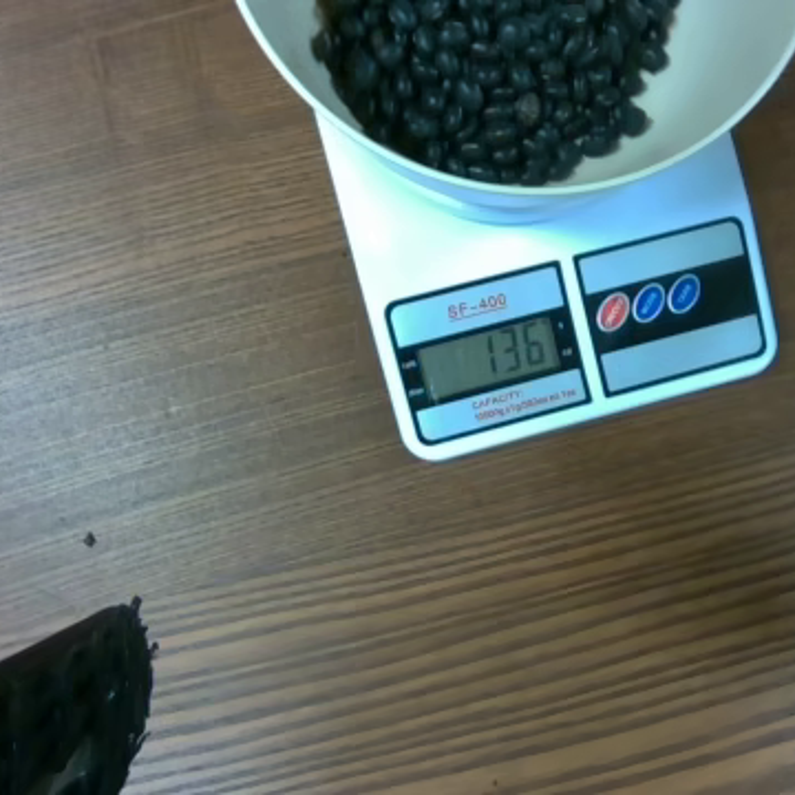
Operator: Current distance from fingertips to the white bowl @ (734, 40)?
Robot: 20.6 centimetres
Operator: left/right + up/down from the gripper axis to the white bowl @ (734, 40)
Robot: 7.3 centimetres right and 7.5 centimetres up
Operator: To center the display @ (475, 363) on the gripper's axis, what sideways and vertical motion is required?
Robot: 0.9 centimetres left and 3.5 centimetres down
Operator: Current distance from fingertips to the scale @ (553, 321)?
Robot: 18.9 centimetres
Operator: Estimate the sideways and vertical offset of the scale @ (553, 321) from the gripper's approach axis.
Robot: 2.0 centimetres right and 2.1 centimetres down
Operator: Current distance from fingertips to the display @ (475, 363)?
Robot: 18.2 centimetres
